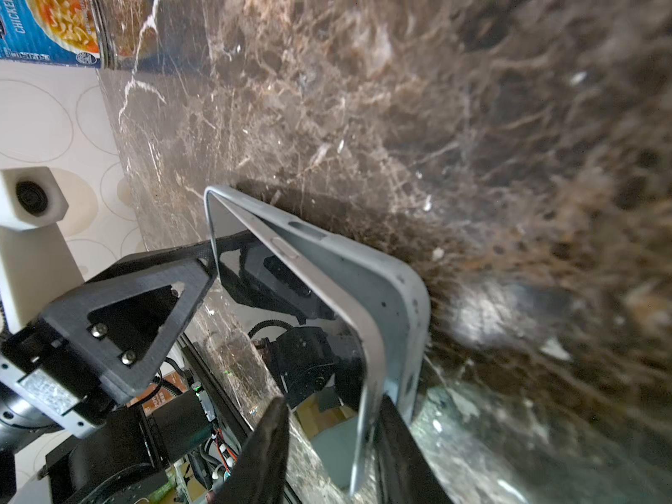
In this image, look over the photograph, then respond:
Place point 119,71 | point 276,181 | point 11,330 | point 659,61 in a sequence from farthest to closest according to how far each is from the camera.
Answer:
point 119,71 > point 11,330 > point 276,181 > point 659,61

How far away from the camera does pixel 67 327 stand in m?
0.14

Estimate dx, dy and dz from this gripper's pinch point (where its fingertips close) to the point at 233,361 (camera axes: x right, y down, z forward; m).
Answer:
(-0.096, 0.048, 0.174)

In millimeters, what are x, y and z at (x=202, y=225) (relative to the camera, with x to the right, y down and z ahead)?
(-110, -20, 229)

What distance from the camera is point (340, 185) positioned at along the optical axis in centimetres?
10.2

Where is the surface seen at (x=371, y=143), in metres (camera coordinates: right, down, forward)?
(0.011, -0.032, 0.088)

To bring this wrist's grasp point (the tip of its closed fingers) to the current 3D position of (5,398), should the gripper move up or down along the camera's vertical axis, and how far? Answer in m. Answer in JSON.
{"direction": "down", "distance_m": 0.033}

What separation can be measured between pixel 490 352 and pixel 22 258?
238 millimetres

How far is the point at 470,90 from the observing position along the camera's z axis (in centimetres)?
6.4

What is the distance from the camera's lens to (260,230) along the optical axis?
4.62 inches

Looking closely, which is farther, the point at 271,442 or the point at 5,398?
the point at 5,398

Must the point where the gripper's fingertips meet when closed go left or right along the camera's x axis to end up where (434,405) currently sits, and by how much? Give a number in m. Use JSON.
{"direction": "right", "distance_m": 0.036}

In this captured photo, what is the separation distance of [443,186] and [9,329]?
23.2 cm

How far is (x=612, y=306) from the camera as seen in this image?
0.186 feet

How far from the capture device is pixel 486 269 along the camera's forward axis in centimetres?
7.3

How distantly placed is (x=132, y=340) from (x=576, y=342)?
0.20m

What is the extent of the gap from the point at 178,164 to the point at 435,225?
22.5 centimetres

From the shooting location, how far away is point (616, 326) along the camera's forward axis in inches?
2.25

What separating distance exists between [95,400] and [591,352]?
0.731 feet

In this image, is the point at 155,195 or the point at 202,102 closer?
the point at 202,102

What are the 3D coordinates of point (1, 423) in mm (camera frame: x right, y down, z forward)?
(-206, 98, 169)

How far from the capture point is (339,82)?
90mm

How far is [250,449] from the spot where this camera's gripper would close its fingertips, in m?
0.03

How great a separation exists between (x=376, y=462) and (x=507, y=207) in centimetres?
7.9

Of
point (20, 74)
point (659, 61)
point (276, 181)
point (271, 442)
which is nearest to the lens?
point (659, 61)

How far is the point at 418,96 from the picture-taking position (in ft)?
0.24

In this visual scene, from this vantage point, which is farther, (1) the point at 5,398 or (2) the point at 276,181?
(1) the point at 5,398
